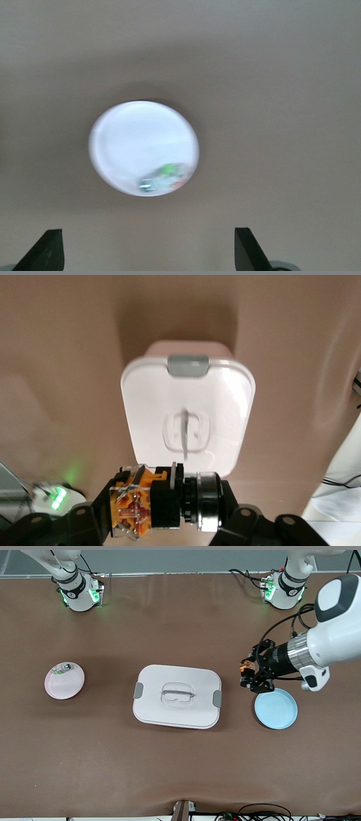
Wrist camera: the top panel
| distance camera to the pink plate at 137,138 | 0.515 metres |
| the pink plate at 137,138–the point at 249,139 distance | 0.197 metres |
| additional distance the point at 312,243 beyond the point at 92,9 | 0.145 metres |
